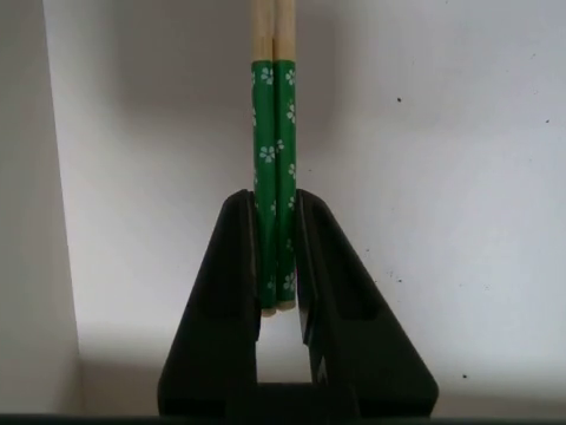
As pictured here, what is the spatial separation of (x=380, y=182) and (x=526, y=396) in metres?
0.166

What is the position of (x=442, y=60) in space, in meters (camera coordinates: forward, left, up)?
(0.179, -0.071, 0.068)

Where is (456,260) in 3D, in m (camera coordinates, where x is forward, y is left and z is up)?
(0.210, -0.090, -0.025)

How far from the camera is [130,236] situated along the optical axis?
0.191m

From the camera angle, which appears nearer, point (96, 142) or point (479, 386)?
point (96, 142)

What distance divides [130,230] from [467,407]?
224 mm

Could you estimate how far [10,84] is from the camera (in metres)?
0.136

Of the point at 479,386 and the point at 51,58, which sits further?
the point at 479,386

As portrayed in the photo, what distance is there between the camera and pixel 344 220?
197 millimetres

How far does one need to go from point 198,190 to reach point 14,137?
81mm

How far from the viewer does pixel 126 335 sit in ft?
0.695

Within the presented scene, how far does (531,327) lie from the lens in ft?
0.744

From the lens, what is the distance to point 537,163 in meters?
0.197

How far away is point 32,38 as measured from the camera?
0.146 m

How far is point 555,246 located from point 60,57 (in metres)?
0.259

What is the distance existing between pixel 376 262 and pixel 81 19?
0.179 metres

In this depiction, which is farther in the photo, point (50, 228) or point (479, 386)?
point (479, 386)

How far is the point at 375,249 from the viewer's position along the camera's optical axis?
0.667ft

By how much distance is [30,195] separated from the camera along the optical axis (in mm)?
154

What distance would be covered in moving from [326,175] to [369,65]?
0.053 metres

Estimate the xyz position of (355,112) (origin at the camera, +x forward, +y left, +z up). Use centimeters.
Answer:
(18.3, -3.3, 4.6)
